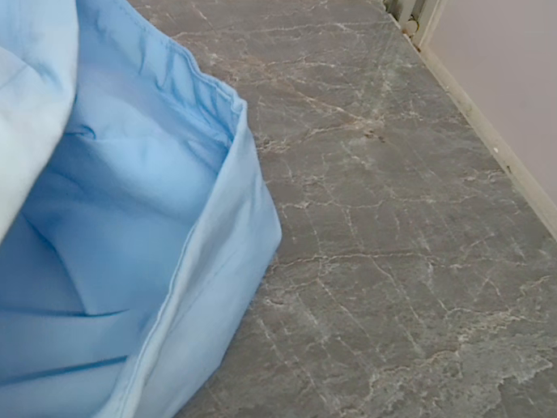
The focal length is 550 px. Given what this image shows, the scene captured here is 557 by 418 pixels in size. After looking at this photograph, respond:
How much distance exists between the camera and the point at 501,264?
0.271 m

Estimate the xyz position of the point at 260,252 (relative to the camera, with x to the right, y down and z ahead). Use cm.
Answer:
(-0.8, 1.5, 19.7)

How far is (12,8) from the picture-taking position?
0.198 meters

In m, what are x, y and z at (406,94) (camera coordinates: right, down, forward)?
(0.075, -0.065, 0.357)

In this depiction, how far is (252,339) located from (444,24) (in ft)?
1.056

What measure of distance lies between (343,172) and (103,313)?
149 mm

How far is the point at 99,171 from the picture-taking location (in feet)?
0.627

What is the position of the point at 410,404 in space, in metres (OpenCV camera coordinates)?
(0.046, 0.068, 0.207)

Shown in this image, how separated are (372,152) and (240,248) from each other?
142mm

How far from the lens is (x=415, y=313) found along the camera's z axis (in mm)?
238

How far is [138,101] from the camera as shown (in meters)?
0.204

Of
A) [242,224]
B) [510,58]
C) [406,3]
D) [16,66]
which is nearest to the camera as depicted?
[16,66]

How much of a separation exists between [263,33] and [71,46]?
21.0 centimetres

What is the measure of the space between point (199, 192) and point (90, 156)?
41 millimetres

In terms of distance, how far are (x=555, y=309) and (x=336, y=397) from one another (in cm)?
11.7

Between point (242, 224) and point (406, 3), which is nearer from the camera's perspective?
point (242, 224)

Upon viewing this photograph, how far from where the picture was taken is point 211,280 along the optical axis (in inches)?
6.81

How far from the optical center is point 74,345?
176 mm

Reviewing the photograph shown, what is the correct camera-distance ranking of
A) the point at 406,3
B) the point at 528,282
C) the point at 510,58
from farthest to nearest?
the point at 406,3 > the point at 510,58 > the point at 528,282

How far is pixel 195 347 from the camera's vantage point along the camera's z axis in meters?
0.169

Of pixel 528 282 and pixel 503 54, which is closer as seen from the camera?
pixel 528 282

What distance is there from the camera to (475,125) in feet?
1.151

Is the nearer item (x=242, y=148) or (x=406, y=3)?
(x=242, y=148)
